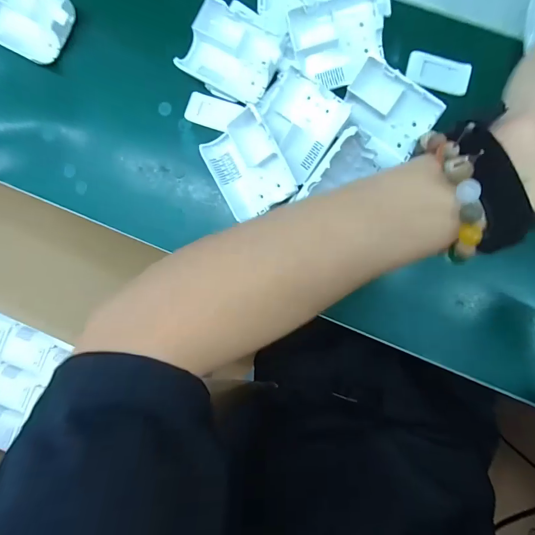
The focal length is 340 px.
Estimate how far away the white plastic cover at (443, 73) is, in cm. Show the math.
Edge pixels: (407, 66), (469, 82)
Actual size ≈ 5.8 cm
Size in the image = √((469 - 407)² + (82 - 66)²) = 64 px
Distance from the camera = focal length × actual size / size in the image = 340 × 5.8 / 64 = 30.8 cm
